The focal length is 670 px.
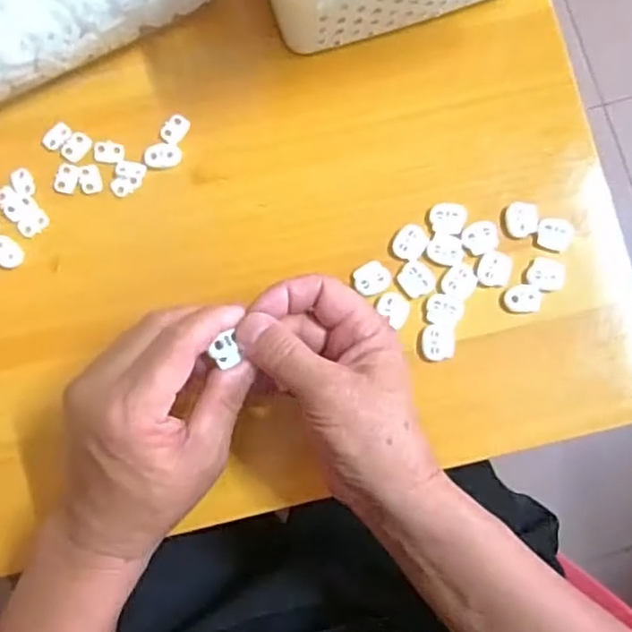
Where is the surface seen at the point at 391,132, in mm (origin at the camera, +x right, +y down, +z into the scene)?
(50, -121, 438)

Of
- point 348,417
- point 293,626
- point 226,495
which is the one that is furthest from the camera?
point 293,626

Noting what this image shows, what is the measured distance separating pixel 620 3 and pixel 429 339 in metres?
1.024

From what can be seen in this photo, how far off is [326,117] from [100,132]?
0.482ft

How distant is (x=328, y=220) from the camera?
0.430 metres

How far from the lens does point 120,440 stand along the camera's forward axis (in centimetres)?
30.4

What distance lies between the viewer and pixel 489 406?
0.418 meters

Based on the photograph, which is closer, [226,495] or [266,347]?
[266,347]

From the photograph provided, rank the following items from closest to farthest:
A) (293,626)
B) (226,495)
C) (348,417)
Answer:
(348,417)
(226,495)
(293,626)

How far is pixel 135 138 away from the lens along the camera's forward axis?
1.419ft

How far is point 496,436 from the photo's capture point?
41.7 centimetres

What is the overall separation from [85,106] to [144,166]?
5.8cm

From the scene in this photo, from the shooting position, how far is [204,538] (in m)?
0.477

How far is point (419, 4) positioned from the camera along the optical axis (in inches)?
15.95

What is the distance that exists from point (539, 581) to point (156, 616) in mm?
266

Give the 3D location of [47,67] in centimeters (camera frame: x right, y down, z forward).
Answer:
(-16.7, -15.4, 41.4)

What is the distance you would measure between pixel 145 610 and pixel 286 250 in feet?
0.873

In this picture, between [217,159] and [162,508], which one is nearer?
[162,508]

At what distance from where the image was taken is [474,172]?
1.427ft

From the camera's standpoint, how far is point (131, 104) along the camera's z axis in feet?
1.436

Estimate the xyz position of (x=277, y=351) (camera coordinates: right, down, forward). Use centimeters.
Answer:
(-1.9, 1.8, 33.8)

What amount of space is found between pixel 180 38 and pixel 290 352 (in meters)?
0.241

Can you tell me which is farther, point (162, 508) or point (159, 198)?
point (159, 198)
